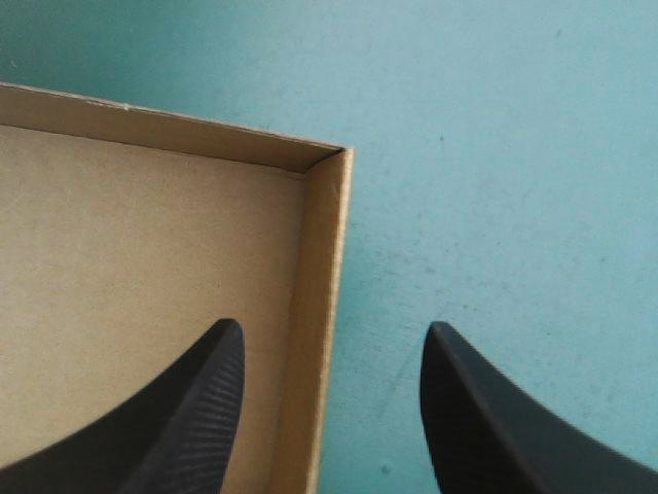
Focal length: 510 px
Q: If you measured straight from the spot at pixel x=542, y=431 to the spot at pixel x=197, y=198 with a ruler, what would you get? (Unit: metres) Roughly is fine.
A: 0.21 m
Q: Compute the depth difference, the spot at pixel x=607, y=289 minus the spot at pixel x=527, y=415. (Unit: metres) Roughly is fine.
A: 0.19 m
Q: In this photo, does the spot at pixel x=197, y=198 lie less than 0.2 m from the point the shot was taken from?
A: no
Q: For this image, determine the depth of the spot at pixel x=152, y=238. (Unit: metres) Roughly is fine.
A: 0.25 m
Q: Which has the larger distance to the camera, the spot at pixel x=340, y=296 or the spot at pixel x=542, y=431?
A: the spot at pixel x=340, y=296
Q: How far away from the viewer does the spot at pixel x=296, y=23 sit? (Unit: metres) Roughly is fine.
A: 0.26 m
